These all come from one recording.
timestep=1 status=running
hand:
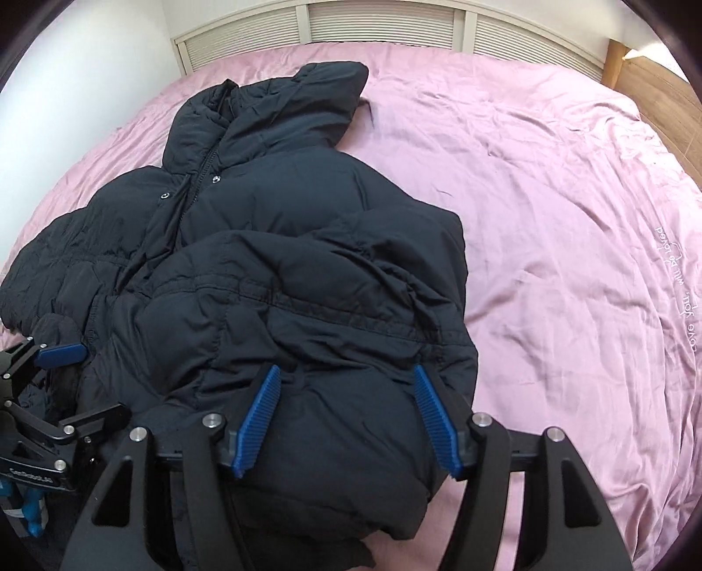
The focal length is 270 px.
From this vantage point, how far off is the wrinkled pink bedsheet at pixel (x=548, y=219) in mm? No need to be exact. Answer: 223 millimeters.
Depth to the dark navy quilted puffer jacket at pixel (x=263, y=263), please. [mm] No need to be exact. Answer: 137 millimeters.
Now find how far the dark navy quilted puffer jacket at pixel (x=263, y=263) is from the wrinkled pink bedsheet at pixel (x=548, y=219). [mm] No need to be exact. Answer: 278 millimeters.
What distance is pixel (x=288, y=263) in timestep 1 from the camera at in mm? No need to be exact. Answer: 135 millimeters.
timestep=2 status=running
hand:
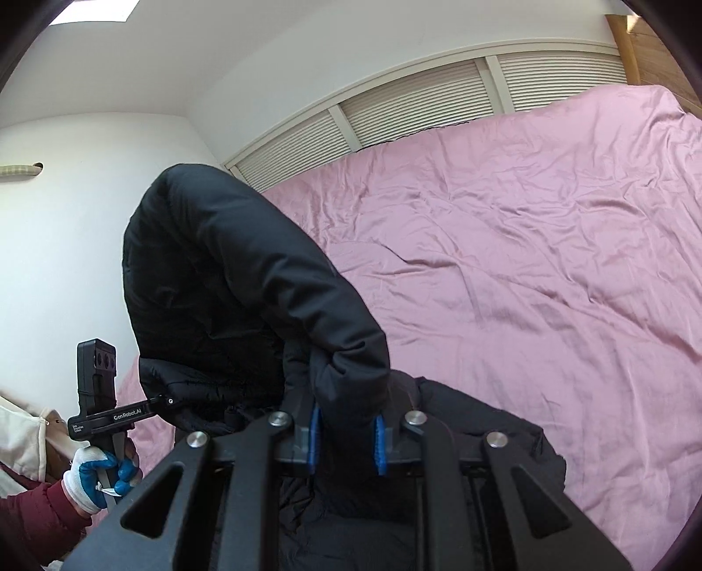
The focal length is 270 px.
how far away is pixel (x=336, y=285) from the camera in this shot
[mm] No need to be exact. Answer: 91 millimeters.
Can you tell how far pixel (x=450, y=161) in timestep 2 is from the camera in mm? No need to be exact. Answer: 601 millimeters.
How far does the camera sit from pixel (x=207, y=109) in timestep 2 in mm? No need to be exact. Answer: 1030 millimeters.
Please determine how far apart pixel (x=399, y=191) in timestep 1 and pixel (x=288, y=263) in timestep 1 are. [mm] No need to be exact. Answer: 135 millimeters.
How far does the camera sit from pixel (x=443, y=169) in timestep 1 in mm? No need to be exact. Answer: 270 millimeters.
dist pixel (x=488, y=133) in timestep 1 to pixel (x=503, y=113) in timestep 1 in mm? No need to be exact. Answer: 130 millimeters.
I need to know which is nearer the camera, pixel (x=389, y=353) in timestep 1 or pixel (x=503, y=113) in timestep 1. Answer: Pixel (x=389, y=353) in timestep 1.
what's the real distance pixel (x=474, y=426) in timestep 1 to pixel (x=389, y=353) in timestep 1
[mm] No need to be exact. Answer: 64 millimeters.
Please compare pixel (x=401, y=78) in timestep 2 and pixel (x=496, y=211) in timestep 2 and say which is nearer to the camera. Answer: Pixel (x=496, y=211) in timestep 2.
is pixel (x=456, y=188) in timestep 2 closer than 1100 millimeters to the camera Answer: Yes.
